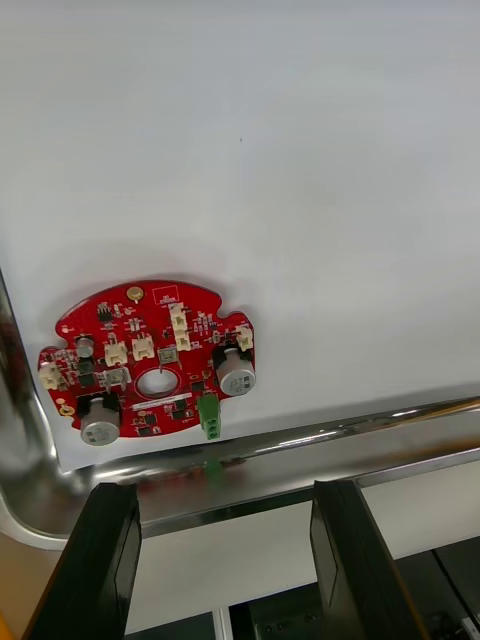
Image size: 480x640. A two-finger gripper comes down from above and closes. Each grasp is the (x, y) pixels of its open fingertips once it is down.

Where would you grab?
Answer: [[188, 361], [273, 349]]

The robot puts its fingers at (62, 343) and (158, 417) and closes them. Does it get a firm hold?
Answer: No

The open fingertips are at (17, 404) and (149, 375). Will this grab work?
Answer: No

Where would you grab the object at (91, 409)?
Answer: [[49, 414], [145, 411]]

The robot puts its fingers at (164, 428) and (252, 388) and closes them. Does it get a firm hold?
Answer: Yes

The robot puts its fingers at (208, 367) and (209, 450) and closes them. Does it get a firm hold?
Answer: No

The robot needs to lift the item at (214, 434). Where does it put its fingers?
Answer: [[176, 419], [240, 406]]

